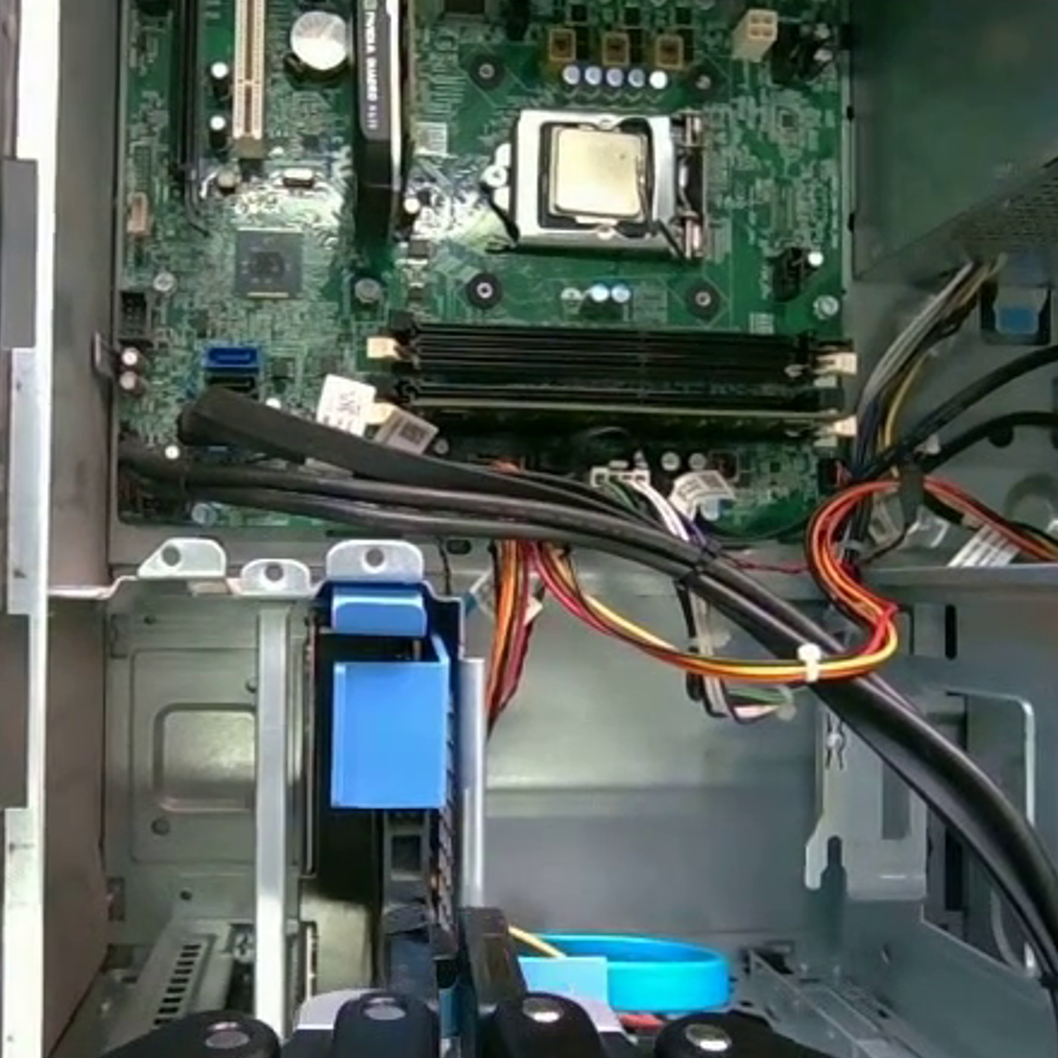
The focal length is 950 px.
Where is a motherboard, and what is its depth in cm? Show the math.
Location: (540, 212)
Edge pixels: (118, 259), (843, 259)
Apparent size = 843 - 118 = 725 px
Physical size ≈ 24.5 cm
Depth = focal length × physical size / apparent size = 950 × 24.5 / 725 = 32.1 cm
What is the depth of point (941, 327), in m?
0.313
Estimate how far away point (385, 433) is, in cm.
25.1
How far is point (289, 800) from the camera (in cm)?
17.2
